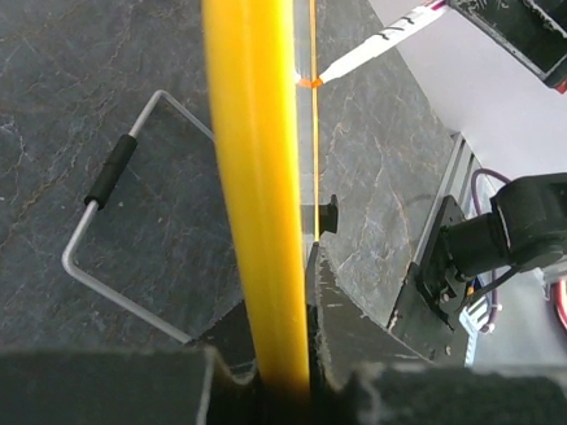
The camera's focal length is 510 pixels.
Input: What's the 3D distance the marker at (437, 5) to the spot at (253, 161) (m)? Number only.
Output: 0.23
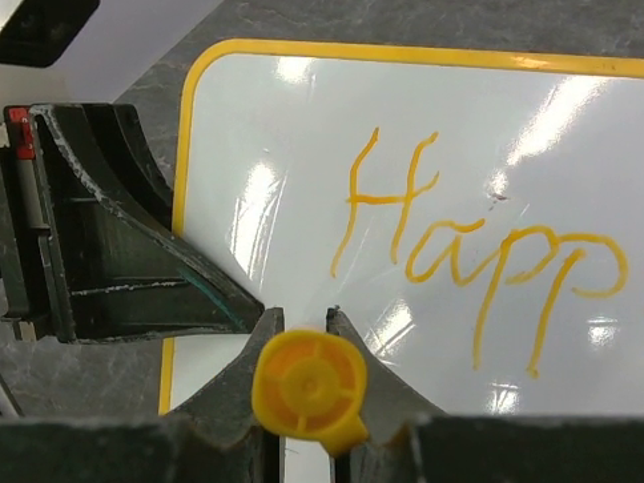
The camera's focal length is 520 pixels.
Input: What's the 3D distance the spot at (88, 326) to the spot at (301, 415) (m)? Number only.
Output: 0.18
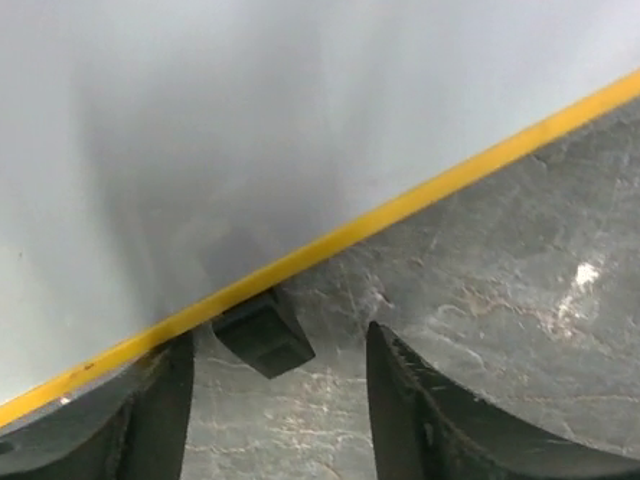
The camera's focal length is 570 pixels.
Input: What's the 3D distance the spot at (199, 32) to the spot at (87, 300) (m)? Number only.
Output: 0.07
